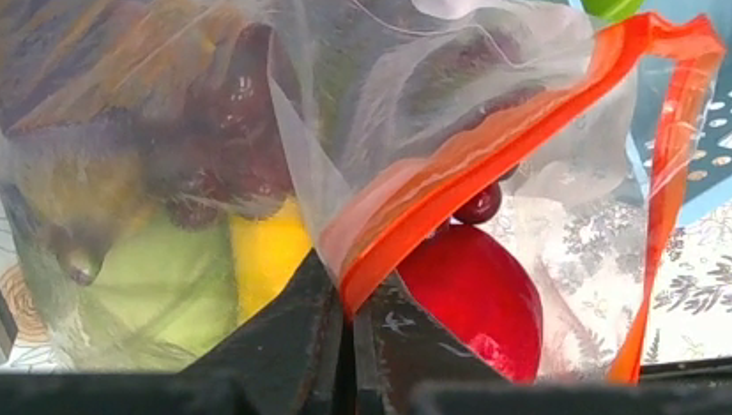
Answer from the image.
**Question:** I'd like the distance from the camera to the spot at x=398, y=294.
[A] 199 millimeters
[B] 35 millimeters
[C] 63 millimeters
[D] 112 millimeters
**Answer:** D

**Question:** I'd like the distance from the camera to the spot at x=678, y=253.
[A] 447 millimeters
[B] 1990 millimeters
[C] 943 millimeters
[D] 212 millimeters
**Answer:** A

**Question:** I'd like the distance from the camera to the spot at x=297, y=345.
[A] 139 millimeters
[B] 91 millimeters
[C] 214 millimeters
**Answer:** B

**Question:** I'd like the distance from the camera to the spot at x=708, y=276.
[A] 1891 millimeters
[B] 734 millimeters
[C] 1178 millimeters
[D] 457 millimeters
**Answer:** D

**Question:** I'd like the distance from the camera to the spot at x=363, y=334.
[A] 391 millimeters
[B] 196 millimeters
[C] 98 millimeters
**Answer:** C

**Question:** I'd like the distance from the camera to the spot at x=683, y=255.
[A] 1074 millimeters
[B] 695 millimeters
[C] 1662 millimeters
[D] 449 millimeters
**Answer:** D

